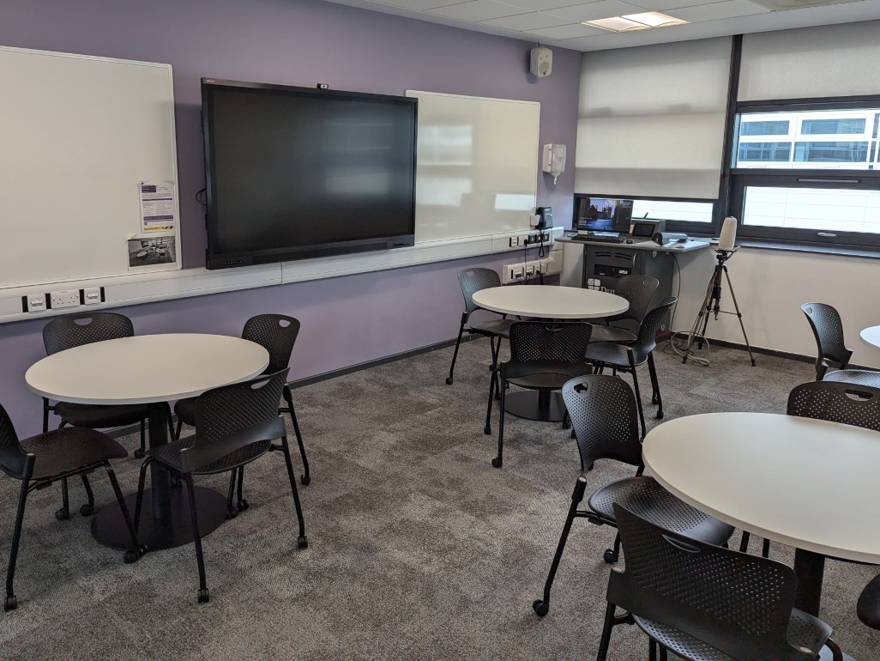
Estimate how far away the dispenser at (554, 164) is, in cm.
691.8
